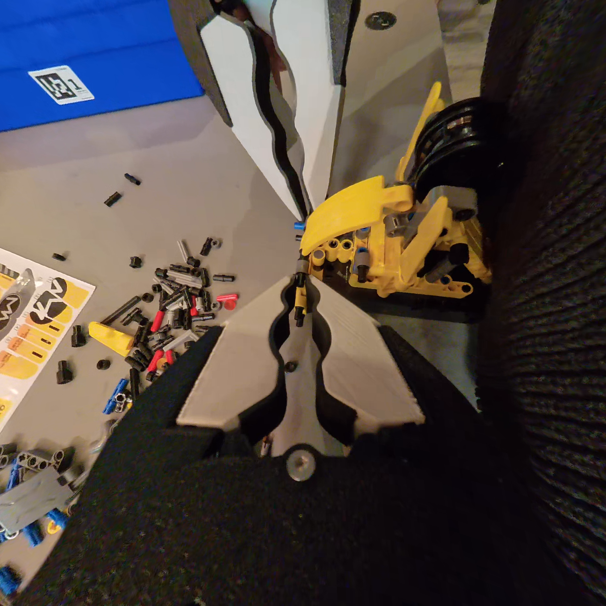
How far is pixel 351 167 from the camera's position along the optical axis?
0.228m

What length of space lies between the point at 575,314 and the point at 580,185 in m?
0.032

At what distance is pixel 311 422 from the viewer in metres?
0.165

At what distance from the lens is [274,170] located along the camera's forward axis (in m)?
0.146

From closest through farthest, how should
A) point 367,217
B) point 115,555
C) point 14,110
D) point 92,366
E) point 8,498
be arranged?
point 115,555
point 367,217
point 8,498
point 92,366
point 14,110

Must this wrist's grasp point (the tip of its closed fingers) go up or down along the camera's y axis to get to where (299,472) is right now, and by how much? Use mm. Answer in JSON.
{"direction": "down", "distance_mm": 49}

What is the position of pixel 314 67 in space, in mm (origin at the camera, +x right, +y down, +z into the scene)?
(5, -107, 116)

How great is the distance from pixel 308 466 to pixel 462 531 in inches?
1.10

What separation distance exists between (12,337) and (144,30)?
279 mm

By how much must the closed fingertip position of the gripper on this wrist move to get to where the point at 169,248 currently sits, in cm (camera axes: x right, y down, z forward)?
(-11.5, -3.2, 6.5)

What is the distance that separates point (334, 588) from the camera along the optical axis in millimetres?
38

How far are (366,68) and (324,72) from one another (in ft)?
0.713

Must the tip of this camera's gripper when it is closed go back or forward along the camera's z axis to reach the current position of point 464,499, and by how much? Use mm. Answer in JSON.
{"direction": "back", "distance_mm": 105}

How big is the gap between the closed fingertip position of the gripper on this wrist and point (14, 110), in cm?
37.7

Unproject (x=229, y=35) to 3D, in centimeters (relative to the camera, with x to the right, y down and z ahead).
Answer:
(-3.5, -12.7, 12.1)

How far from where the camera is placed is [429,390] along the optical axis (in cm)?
7.2

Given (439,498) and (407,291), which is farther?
(407,291)

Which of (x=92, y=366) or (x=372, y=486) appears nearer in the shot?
(x=372, y=486)

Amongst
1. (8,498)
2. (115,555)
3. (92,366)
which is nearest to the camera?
(115,555)

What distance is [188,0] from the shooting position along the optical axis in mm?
120

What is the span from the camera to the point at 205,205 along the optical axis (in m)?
0.229

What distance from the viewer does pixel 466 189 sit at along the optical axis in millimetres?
82

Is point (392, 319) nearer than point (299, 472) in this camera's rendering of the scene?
No

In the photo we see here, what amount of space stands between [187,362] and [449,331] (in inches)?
6.58

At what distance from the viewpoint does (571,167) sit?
6.4 cm

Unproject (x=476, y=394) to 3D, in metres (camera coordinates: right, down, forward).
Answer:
(0.100, 0.053, 0.147)

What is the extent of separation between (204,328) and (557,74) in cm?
20.1
